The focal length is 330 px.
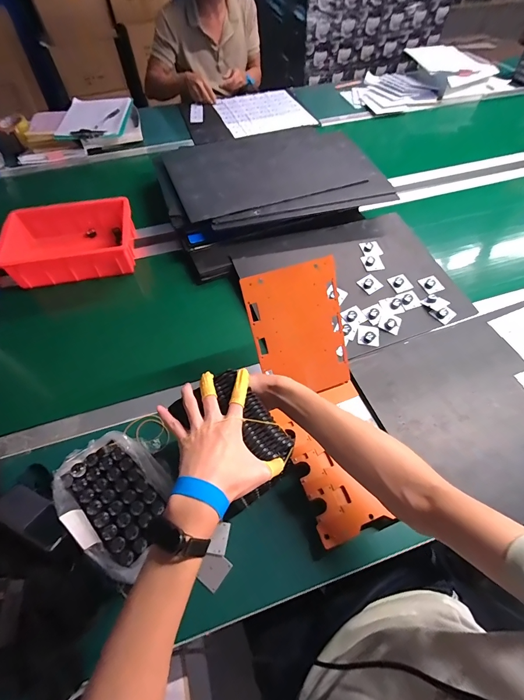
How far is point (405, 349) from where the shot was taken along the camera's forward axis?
684 millimetres

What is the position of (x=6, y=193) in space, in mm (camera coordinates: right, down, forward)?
(-788, -482, 1017)

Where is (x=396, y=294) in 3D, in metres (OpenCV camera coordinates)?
(0.312, -0.128, 0.757)

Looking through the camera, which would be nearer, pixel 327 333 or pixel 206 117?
pixel 327 333

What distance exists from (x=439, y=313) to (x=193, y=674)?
1.08 m

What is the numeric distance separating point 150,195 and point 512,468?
113.0 cm

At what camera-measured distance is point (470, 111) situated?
1334 mm

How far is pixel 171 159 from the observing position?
90.9 cm

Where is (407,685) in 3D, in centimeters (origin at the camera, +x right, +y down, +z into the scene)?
(15.0, 34.5, 33.4)

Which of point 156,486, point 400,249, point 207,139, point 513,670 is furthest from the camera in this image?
point 207,139

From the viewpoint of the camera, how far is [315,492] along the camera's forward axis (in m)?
0.52

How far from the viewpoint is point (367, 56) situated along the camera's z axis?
193.5 cm

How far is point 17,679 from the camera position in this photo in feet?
1.34

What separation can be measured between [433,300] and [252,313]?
456mm

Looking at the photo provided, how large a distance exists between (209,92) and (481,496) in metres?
1.49

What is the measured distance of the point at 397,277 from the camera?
0.77m

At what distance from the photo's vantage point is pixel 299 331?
56.2 cm

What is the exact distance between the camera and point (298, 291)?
542 mm

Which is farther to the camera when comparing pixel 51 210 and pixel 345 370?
pixel 51 210

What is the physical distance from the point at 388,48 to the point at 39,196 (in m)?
2.12

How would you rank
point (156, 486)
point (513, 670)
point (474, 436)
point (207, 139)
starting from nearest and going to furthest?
point (513, 670) < point (156, 486) < point (474, 436) < point (207, 139)

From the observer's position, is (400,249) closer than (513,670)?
No

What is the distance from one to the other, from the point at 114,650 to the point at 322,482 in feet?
1.12
